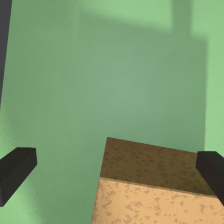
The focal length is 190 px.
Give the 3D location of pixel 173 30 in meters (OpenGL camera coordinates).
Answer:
(0.044, 0.059, -0.135)

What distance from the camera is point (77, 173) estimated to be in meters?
0.172

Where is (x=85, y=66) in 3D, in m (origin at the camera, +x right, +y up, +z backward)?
(-0.020, 0.035, -0.146)

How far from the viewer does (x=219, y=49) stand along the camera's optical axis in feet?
0.450

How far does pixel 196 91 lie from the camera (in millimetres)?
147

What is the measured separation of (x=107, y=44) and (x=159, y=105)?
0.062 metres

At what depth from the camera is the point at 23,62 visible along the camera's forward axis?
0.484 feet

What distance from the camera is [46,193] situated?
0.589 ft

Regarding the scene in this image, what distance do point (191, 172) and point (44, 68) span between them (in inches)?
5.14

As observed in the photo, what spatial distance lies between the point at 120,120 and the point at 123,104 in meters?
0.014

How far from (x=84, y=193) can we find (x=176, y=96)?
0.392 ft

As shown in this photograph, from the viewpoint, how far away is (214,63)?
0.140 m

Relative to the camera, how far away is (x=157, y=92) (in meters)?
0.148

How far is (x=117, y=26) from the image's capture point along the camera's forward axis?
13.7 centimetres

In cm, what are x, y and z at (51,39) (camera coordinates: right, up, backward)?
(-4.4, 5.3, -14.2)

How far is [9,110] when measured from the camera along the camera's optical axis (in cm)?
15.9
